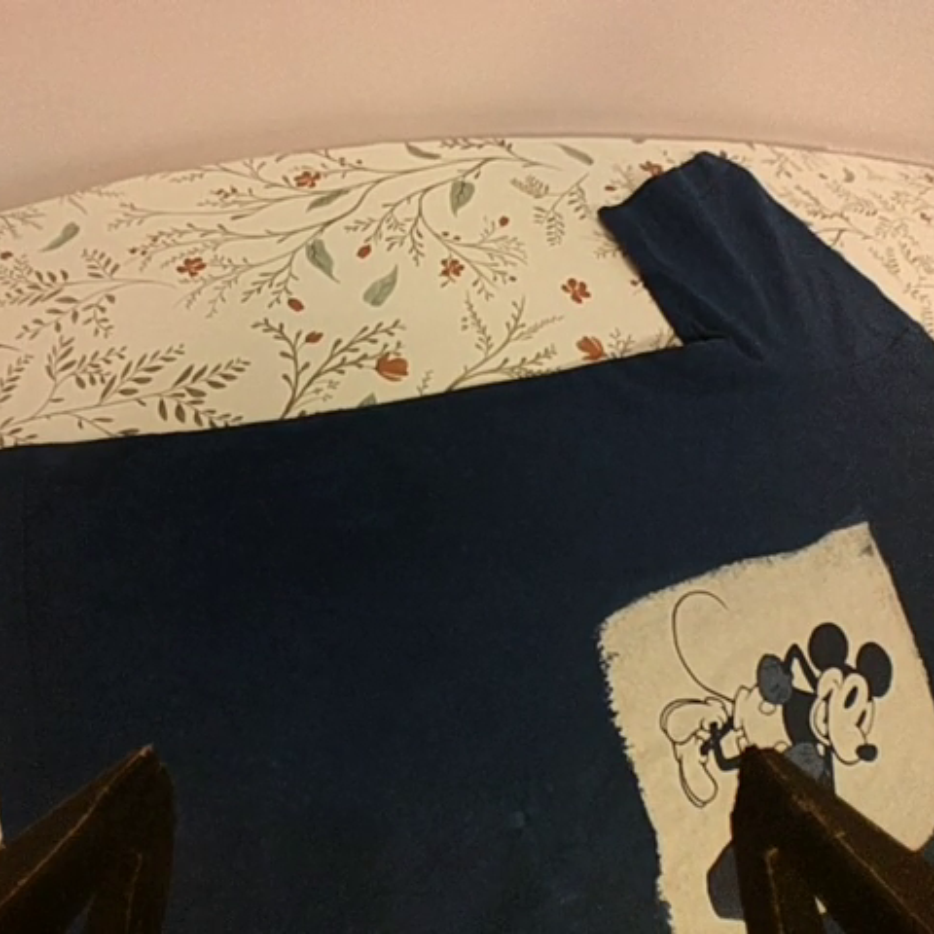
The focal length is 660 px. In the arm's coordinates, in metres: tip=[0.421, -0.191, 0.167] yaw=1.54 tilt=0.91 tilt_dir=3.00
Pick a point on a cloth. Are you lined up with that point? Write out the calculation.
Cloth: at (372, 623)
Where the gripper would land if lowered vertically: (394, 774)
Gap right in the image ≈ -0.010 m
Gap up in the image ≈ 0.062 m
Image right, in the arm's axes = (cos(yaw), sin(yaw)) = (cos(1.54), sin(1.54)) = (0.031, 1.000)
Image up, in the arm's axes = (-sin(yaw), cos(yaw)) = (-1.000, 0.031)
Move = gap right × image right + gap up × image up = -0.010 × (0.031, 1.000) + 0.062 × (-1.000, 0.031) = (-0.062, -0.008) m
Goal = tip + move = (0.421, -0.191) + (-0.062, -0.008) = (0.359, -0.199) m
Length of the move = √((-0.062)² + (-0.008)²) = 0.063 m
Lined up (within 0.02 m)? 0.063 ≥ 0.02, so no
